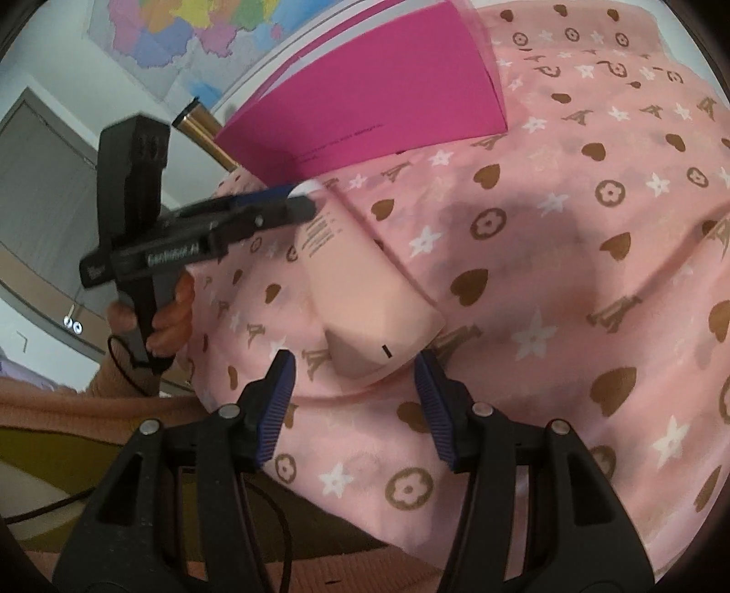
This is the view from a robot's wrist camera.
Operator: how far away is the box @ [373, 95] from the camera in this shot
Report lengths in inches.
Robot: 6.6 in.
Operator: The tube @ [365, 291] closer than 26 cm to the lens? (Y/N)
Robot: Y.
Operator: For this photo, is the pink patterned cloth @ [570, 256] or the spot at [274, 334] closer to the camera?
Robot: The pink patterned cloth @ [570, 256].
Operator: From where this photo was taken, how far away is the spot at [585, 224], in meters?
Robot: 0.098 m.
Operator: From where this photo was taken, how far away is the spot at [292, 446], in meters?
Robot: 0.135 m.
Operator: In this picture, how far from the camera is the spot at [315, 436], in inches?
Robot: 5.1 in.
